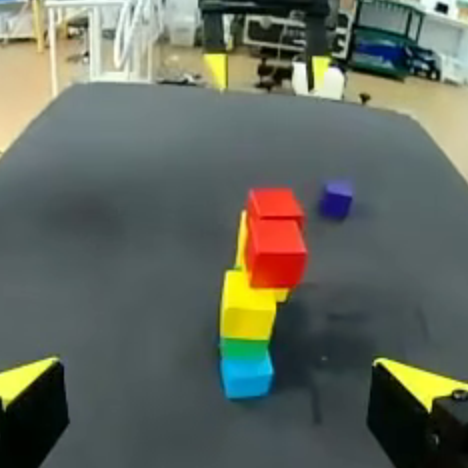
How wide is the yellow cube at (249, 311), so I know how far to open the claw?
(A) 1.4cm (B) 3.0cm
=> (B)
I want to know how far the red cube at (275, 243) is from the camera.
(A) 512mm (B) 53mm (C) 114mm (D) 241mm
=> (D)
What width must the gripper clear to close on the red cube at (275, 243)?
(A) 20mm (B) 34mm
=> (B)
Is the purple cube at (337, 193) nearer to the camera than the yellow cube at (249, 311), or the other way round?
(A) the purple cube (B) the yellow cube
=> (B)
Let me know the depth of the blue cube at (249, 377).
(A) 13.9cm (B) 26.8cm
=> (B)
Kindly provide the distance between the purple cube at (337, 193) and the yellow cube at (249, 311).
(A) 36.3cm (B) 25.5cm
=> (B)
